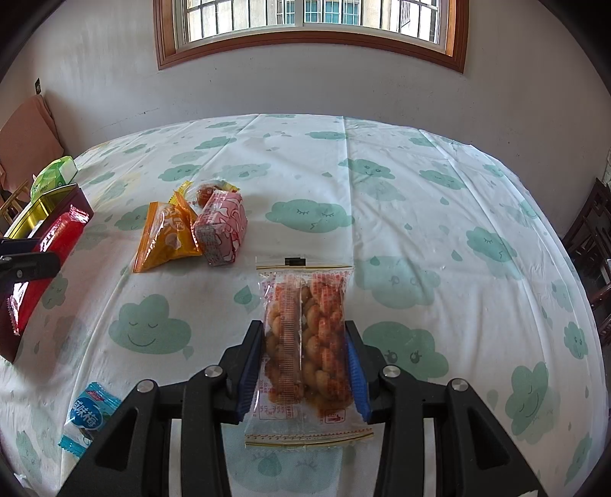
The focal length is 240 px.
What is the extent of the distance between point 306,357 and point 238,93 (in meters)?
1.234

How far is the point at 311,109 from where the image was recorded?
93.3cm

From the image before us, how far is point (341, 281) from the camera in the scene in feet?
0.406

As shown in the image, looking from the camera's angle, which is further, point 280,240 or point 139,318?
point 280,240

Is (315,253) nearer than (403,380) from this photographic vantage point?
No

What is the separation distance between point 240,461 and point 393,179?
28.3cm

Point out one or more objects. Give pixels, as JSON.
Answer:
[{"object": "clear twist-snack bag", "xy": [306, 340]}]

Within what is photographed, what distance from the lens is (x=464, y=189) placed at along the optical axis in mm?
244

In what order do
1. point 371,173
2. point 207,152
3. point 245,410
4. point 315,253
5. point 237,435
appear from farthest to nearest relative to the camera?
1. point 207,152
2. point 371,173
3. point 315,253
4. point 237,435
5. point 245,410

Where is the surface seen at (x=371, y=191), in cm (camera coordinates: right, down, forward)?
(7.2, -7.3, 22.2)

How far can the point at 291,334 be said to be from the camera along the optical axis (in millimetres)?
108

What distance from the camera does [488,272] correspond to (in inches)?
6.11

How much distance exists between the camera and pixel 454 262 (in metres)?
0.162

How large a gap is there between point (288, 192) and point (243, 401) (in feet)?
0.619

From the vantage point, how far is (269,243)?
174 mm

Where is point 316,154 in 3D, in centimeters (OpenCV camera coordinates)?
(2.0, -14.2, 27.9)

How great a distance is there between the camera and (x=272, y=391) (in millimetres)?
95

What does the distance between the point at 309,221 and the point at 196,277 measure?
0.099m
